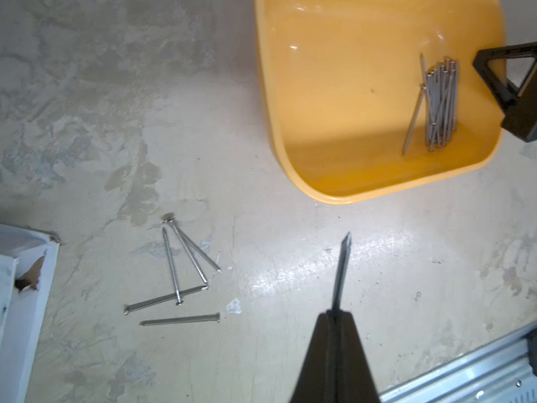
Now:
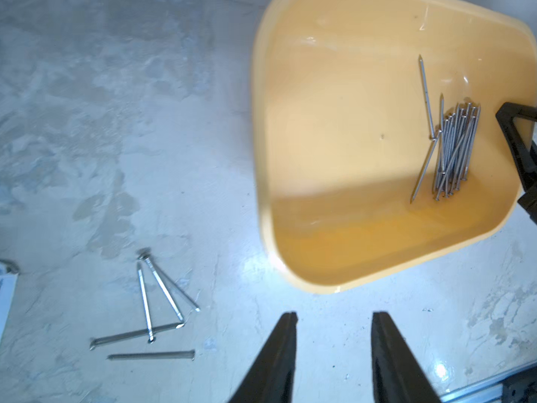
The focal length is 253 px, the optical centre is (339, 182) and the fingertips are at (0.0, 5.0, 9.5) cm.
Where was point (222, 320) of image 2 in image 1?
[243, 281]
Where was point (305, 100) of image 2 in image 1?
[298, 62]
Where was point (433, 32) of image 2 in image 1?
out of view
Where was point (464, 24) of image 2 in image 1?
out of view
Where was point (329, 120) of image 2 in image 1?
[321, 79]
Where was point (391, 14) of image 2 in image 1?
out of view
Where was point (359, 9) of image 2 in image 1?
out of view
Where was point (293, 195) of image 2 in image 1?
[300, 143]
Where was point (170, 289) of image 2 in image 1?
[193, 252]
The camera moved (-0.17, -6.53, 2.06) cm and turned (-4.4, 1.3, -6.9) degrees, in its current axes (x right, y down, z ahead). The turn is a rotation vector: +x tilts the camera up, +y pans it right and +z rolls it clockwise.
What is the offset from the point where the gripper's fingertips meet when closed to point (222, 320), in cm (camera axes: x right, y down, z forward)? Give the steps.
Match in image 1: (243, 281)
Lens distortion: small
Corrected for the turn = (243, 281) rotated by (4.4, -1.3, 6.9) degrees = (229, 248)
Shift in y = 248 - 320 = -72 px
Pixels from centre = 248 - 182 = 66 px
Depth = (focal length * move down - pixels from centre * move ahead) / shift = (253 * (-6.53) - 66 * 2.06) / (-72) = (-1652.09 - 135.96) / (-72) = -1788.05 / (-72) = 24.8 cm
Right of the camera ≈ -11.5 cm
Down from the camera ≈ 12.7 cm
From the fingertips = (right, down, depth) - fingertips = (-11.5, 12.7, 24.8) - (0.0, 5.0, 9.5) = (-11.5, 7.7, 15.3) cm
Between the fingers? no
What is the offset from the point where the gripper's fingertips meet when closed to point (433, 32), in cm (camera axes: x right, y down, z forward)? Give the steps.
Match in image 1: out of view, so can't triangulate
Depth ≈ 20.3 cm
Right of the camera ≈ 7.6 cm
Down from the camera ≈ -11.3 cm
From the fingertips = (right, down, depth) - fingertips = (7.6, -11.3, 20.3) - (0.0, 5.0, 9.5) = (7.6, -16.3, 10.8) cm
Between the fingers? no
